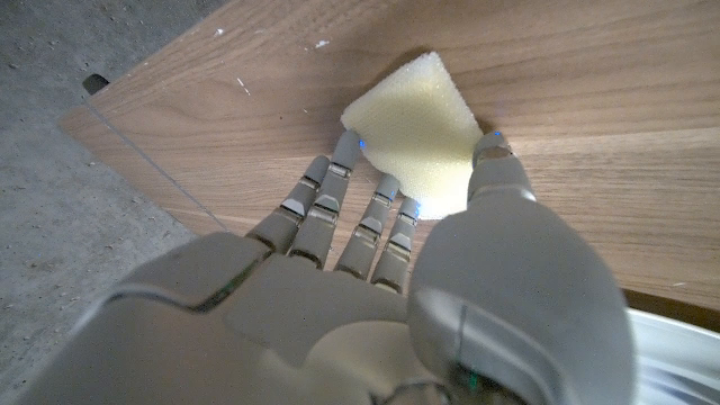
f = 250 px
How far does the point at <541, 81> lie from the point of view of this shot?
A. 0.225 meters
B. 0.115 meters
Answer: B.
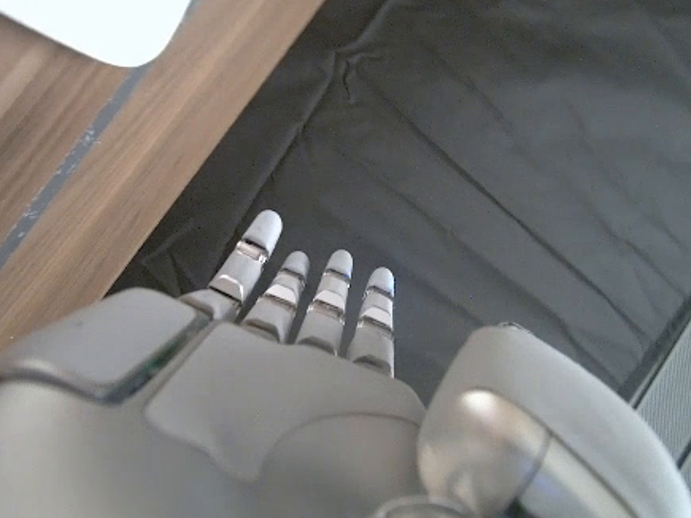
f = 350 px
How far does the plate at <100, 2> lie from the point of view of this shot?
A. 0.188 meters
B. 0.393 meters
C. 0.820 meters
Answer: A.
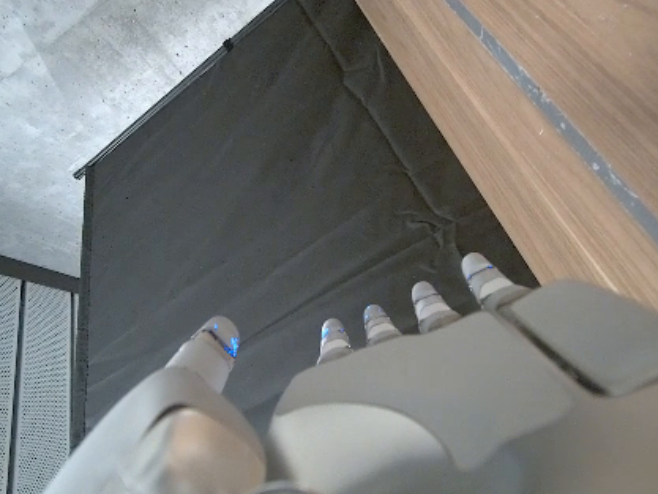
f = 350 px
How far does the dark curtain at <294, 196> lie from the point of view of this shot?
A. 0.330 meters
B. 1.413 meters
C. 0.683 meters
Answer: C.
